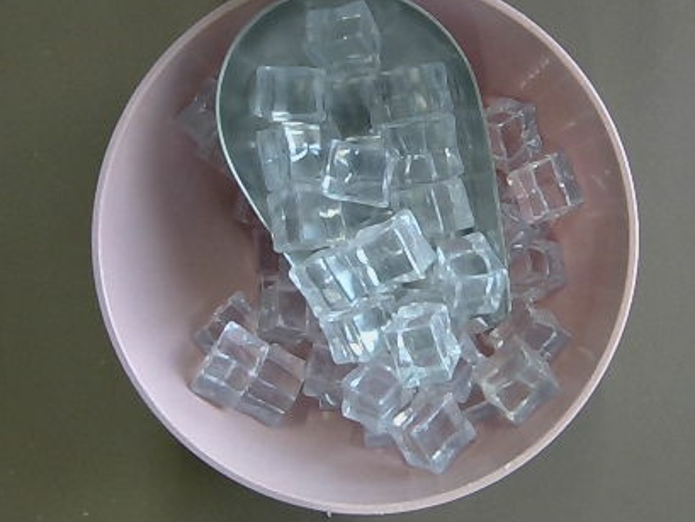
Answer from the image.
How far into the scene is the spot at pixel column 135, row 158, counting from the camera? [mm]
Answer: 306 mm.
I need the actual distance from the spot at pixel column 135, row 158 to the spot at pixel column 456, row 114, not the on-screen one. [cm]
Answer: 12.4 cm.
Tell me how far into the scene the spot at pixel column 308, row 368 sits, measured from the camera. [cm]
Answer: 33.0 cm.
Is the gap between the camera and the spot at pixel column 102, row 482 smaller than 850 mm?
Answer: Yes.
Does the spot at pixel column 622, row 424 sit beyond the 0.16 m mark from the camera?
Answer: Yes.
